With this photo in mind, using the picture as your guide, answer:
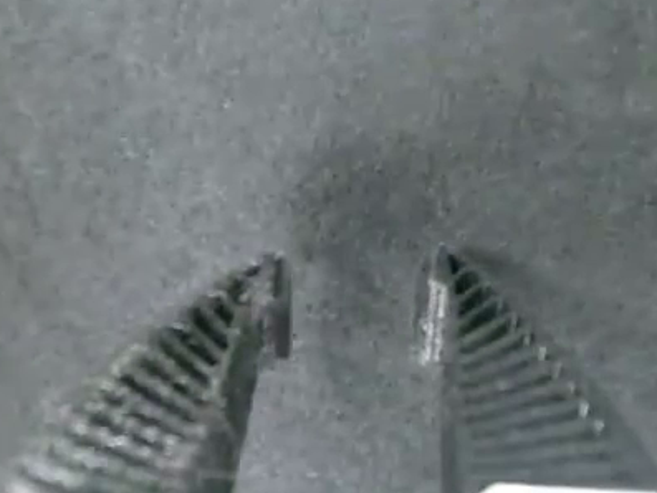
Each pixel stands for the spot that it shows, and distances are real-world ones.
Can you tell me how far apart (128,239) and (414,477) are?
0.069 metres

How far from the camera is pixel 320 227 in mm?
134

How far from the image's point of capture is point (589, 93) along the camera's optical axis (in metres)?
0.124

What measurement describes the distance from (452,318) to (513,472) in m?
0.028

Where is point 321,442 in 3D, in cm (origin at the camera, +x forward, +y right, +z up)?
(14.4, -0.1, -3.6)

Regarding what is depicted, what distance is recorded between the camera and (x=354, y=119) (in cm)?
12.8

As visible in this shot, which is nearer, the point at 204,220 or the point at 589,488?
the point at 589,488

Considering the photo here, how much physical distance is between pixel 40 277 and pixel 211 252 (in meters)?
0.032

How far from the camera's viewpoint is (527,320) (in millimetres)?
109

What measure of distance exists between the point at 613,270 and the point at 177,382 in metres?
0.077

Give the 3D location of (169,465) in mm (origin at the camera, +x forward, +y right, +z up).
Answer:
(87, -18, -24)

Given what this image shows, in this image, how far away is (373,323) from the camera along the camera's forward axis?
0.138m

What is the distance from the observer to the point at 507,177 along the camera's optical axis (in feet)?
0.421

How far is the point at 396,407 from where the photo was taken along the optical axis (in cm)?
14.1

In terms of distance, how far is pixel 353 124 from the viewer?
0.421 ft

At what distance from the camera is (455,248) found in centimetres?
13.2

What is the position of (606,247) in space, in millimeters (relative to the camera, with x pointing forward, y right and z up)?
(130, 48, 0)

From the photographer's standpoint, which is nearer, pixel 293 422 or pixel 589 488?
pixel 589 488

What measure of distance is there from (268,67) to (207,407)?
60 millimetres
